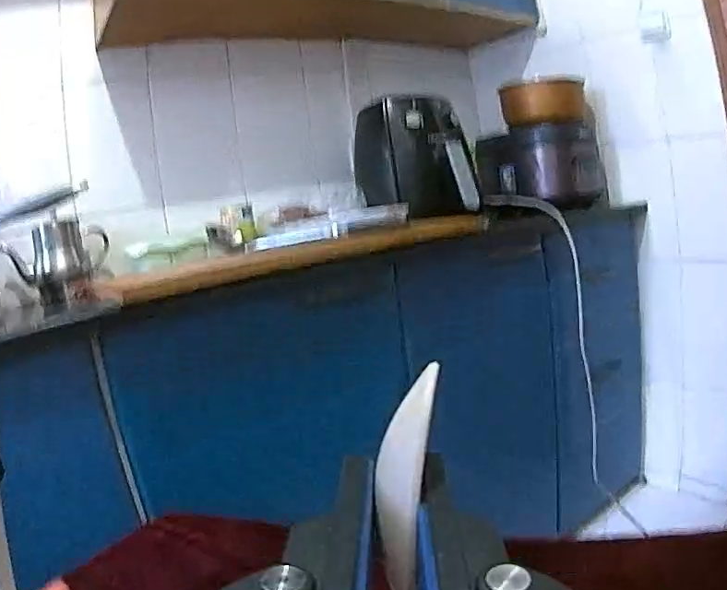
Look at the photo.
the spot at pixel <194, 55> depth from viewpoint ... 119 centimeters
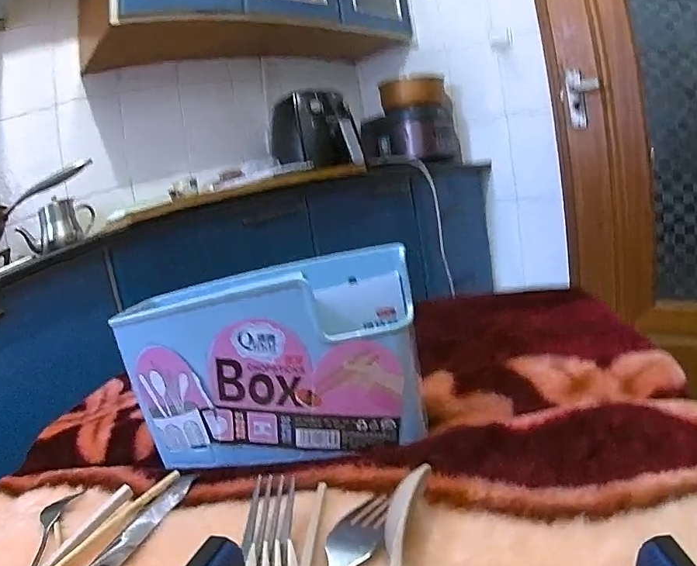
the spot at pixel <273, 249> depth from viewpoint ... 103 centimeters
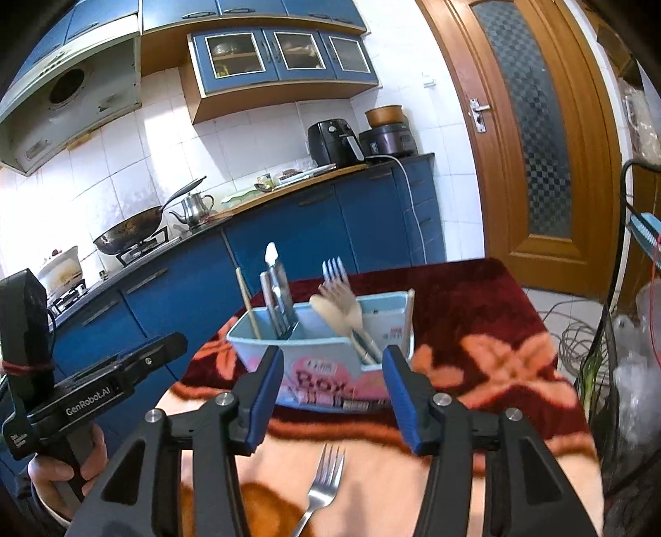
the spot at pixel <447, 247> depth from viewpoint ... 155 centimeters
